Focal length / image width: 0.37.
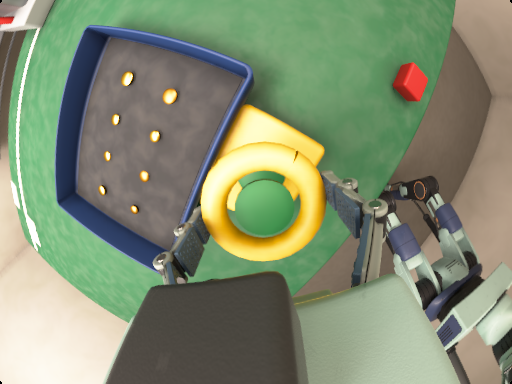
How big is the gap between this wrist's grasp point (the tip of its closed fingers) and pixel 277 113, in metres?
0.181

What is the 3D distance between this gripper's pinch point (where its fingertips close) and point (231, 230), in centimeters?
3.7

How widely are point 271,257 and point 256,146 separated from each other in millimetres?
101

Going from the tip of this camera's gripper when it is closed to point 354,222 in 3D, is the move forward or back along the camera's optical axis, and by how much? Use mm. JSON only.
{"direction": "back", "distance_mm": 65}

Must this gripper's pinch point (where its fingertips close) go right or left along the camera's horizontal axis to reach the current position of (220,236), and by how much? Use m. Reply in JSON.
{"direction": "left", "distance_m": 0.039}

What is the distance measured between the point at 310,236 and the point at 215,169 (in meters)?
0.102

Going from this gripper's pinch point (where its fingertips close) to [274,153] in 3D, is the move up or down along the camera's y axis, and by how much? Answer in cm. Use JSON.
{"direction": "up", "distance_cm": 4.1}

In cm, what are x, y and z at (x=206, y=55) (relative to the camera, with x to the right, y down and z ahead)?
(-6.7, -18.4, 20.7)

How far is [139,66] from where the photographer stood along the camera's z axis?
0.796 ft

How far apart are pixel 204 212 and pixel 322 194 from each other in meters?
0.101

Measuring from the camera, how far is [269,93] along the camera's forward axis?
10.80 inches

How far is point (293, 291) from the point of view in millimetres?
446

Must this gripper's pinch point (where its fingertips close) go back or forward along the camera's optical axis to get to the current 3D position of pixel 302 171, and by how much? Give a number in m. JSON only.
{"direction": "back", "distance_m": 0.025}

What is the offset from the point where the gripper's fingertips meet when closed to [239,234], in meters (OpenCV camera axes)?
(-0.022, 0.027, 0.000)

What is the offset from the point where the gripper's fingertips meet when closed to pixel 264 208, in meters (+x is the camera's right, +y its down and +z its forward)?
(0.000, 0.002, -0.012)

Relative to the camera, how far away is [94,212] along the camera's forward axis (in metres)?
0.345

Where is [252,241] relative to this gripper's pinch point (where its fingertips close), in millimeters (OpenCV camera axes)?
(-11, 34, 2)

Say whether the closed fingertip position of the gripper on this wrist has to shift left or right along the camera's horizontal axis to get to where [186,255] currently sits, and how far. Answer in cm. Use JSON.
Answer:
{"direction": "left", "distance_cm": 5.7}

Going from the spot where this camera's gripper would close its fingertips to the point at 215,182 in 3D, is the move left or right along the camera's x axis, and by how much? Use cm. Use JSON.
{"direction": "left", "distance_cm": 3.9}

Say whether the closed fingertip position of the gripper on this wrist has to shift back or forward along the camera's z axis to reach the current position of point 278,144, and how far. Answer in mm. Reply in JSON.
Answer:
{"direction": "back", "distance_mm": 23}
